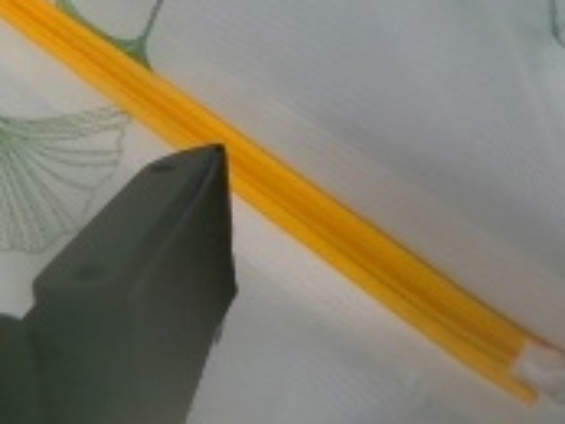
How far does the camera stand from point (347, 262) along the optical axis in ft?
0.45

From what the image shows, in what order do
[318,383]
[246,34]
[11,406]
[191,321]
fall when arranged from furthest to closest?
[246,34], [318,383], [191,321], [11,406]

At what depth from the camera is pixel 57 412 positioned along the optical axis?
0.241 ft

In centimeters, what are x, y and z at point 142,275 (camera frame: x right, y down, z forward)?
(-1.3, 0.6, 7.4)

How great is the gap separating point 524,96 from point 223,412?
0.273ft

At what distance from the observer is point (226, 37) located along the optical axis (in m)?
0.17

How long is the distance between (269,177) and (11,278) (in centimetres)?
7.0

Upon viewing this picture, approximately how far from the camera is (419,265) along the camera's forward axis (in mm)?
130

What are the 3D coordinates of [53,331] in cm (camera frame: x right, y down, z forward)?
(-2.1, 1.1, 7.1)

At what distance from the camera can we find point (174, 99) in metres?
0.18

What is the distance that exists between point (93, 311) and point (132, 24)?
0.13 m

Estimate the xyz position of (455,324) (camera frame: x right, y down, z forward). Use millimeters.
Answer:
(30, 20, 122)

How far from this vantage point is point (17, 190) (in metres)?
0.19

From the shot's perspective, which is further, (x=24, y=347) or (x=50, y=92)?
(x=50, y=92)

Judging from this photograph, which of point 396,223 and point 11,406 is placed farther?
point 396,223

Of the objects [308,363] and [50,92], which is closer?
[308,363]

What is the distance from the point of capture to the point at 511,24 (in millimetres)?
146

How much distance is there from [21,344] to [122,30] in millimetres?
132

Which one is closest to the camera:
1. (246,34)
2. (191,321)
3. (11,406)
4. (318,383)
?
(11,406)

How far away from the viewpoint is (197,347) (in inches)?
3.58

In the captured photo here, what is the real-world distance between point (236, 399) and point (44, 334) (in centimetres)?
7.3

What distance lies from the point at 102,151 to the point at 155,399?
0.366 feet

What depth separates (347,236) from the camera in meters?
0.14
